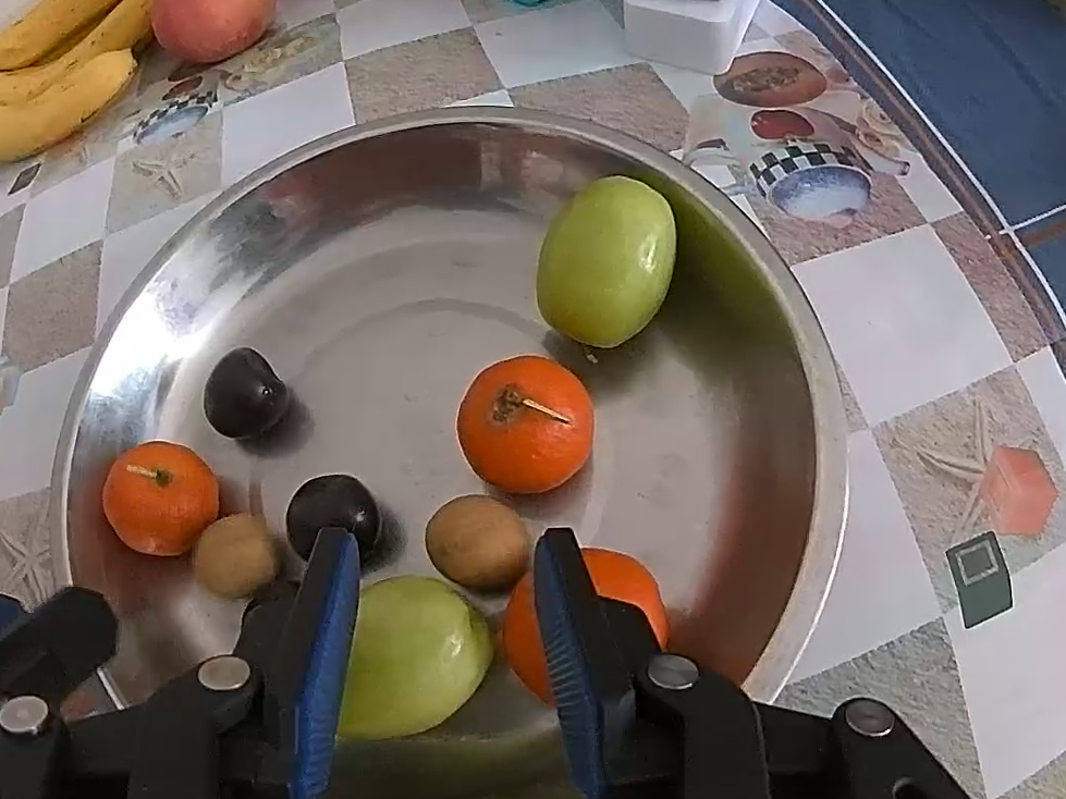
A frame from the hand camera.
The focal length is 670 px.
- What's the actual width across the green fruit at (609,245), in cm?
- Just about 3.8 centimetres.
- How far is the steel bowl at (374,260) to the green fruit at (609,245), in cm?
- approx 9.3 centimetres
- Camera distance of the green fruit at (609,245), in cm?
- Somewhere near 17.7 centimetres.
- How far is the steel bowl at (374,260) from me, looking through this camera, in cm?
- Around 23.8 centimetres.
